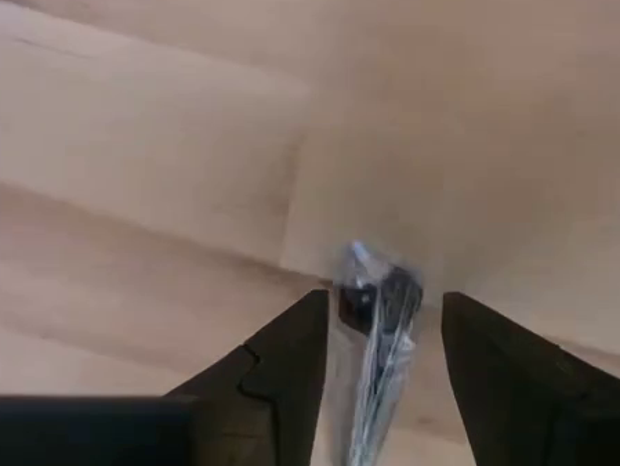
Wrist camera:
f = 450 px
Find the distance between the point at (37,203) and the camera. Answer: ~12.4 centimeters
What distance separates the point at (609,231) from the camera? Answer: ~9.8 centimeters
What's the distance from my viewpoint to the point at (225,126)? Answer: ~10.3 centimeters
Say how far the point at (470,21) is from the point at (37,203). Answer: ~11.4 centimeters
Determine the additional camera distance of the point at (283,239) over the point at (490,401). Answer: ~4.0 centimeters
